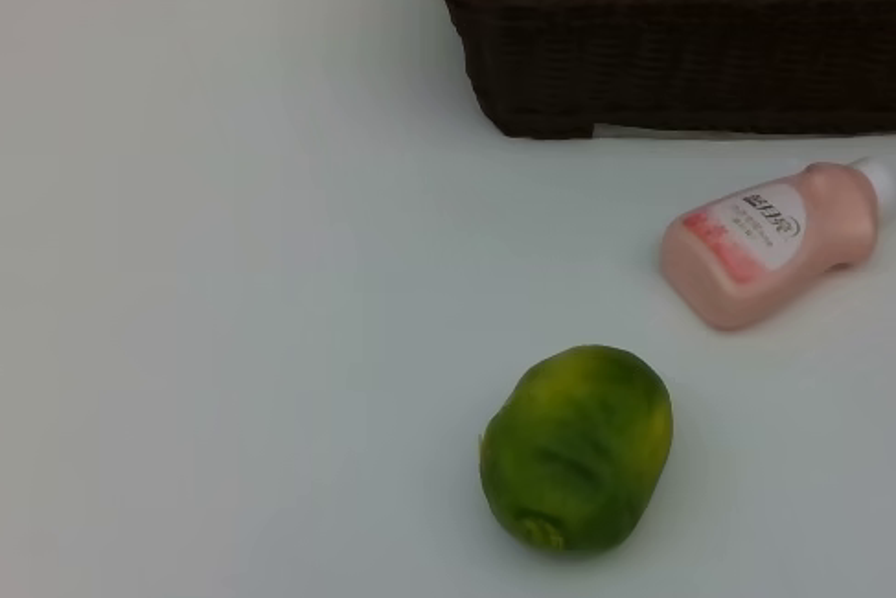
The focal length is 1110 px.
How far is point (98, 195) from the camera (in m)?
0.479
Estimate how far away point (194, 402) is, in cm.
41.8
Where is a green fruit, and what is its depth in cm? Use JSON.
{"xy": [578, 449], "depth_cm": 35.7}
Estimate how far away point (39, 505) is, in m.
0.388
